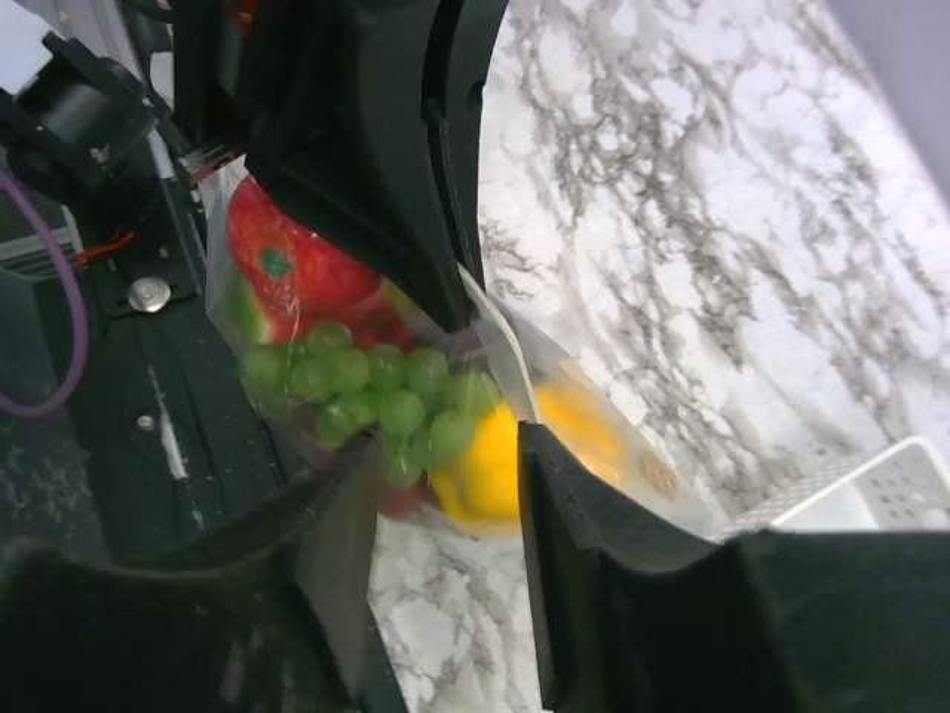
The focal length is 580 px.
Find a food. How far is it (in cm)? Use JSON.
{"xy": [299, 274], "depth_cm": 20.6}
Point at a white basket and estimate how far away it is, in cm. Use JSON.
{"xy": [898, 490], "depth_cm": 48.7}
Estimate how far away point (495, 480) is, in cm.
23.5
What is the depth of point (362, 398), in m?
0.224
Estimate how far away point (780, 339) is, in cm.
55.2
